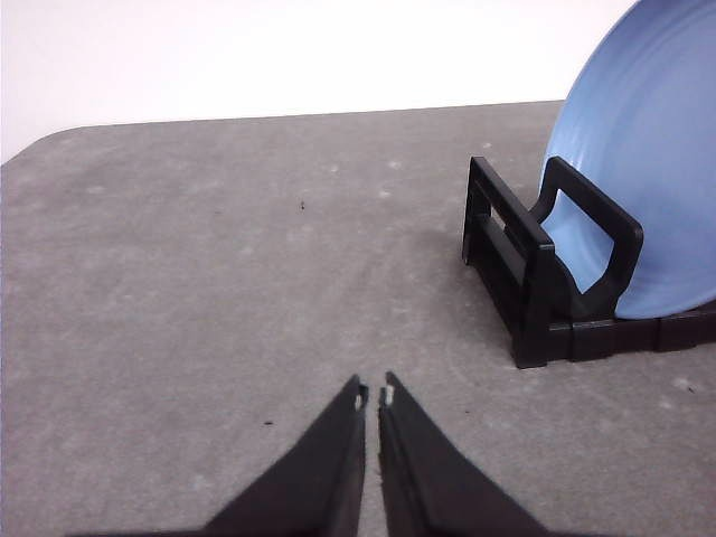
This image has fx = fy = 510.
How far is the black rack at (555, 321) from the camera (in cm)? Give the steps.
True span ≈ 11.2 cm
Edge pixels: (576, 170), (598, 357)
Apparent span = sqrt((598 - 576)^2 + (357 - 170)^2) = 188 px
Distance from the camera = focal length * true span / apparent span = 510 * 11.2 / 188 = 30.4 cm
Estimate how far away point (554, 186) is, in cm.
33.6
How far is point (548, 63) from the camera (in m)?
0.689
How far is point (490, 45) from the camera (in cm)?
67.2
